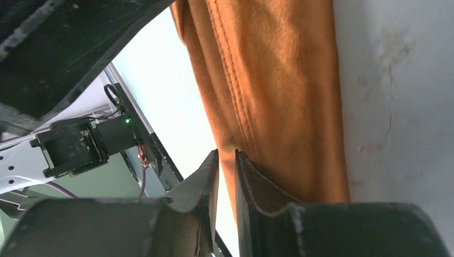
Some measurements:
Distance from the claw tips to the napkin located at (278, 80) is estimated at 68 mm.
